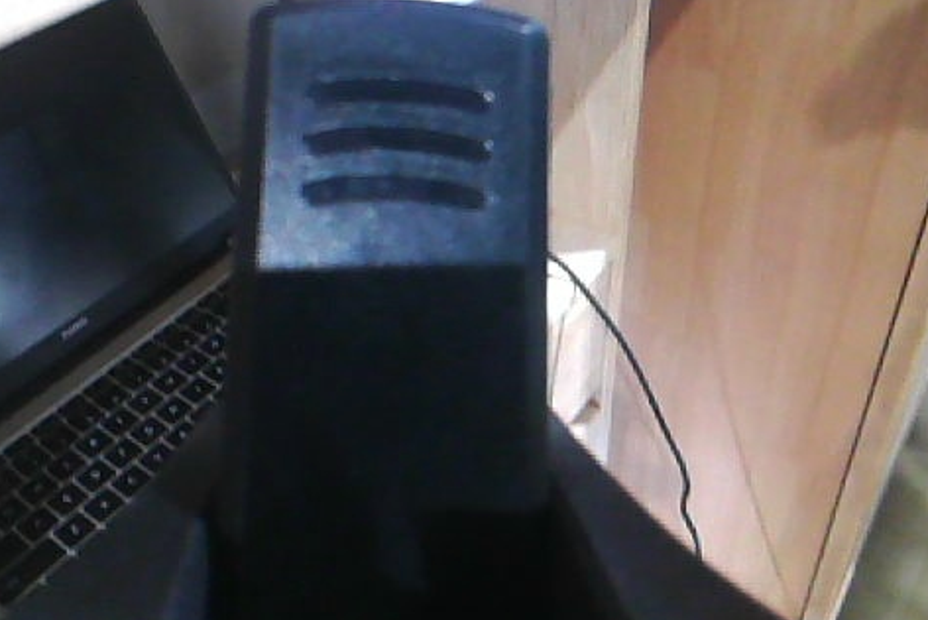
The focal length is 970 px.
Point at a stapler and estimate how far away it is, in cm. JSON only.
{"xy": [392, 187], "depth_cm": 9.6}
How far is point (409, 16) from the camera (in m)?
0.102
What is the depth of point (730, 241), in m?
0.826
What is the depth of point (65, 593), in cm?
7.7
